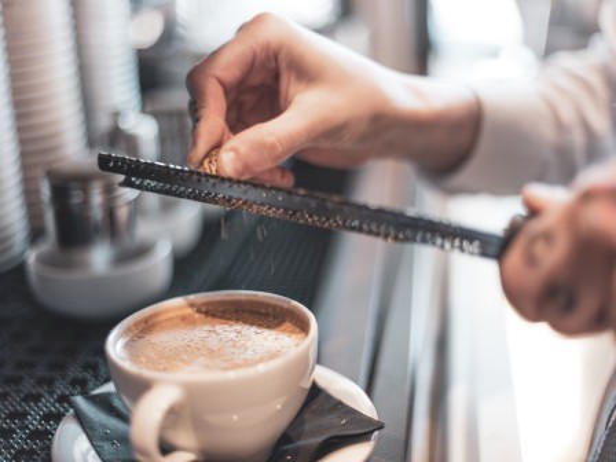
depth from camera for the white cup rim at <209, 374>
=> 0.541 m
depth from camera for the metal grater at <301, 205>
=> 0.554 m
depth from camera for the surface at <234, 113>
=> 0.730 m
